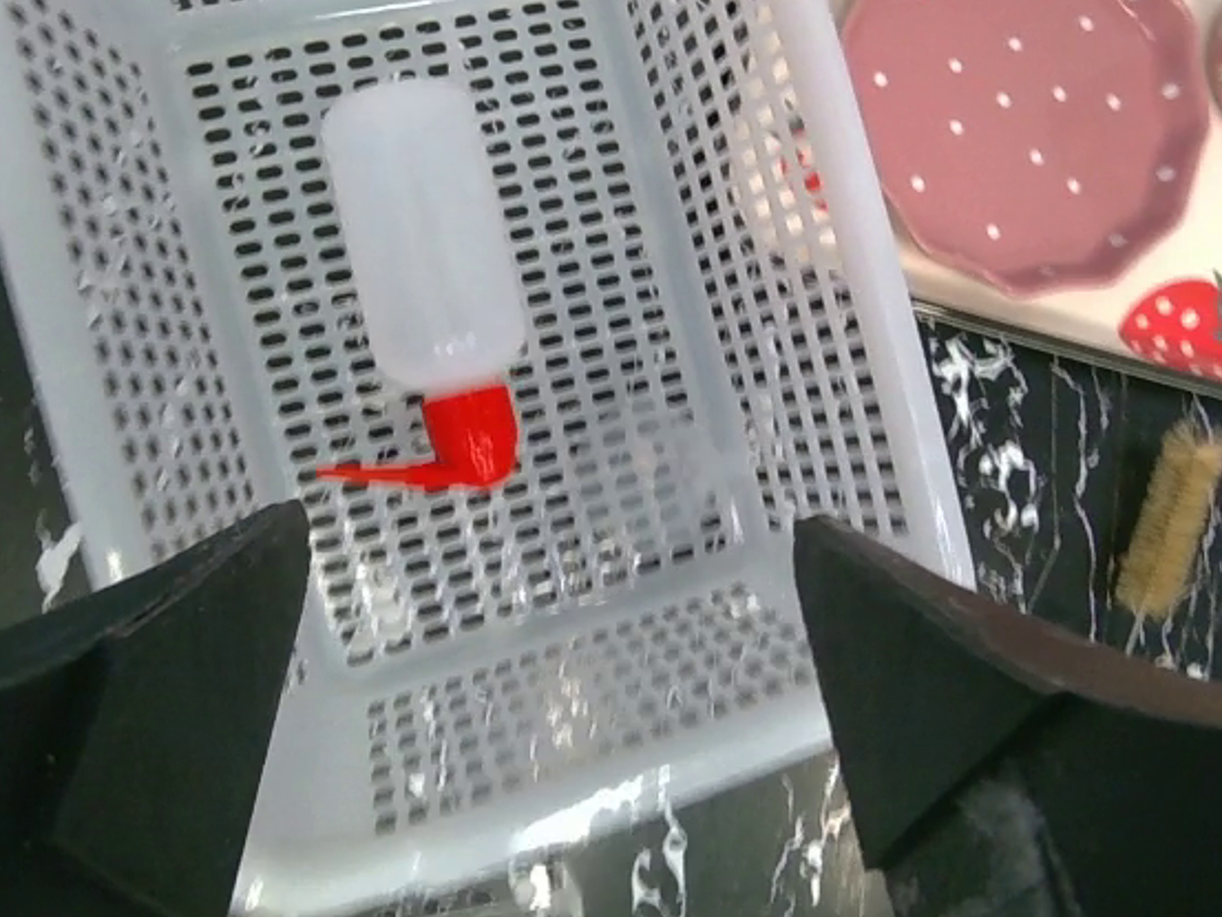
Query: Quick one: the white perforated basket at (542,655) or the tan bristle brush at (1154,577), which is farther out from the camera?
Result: tan bristle brush
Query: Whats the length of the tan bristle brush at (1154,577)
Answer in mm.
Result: 95
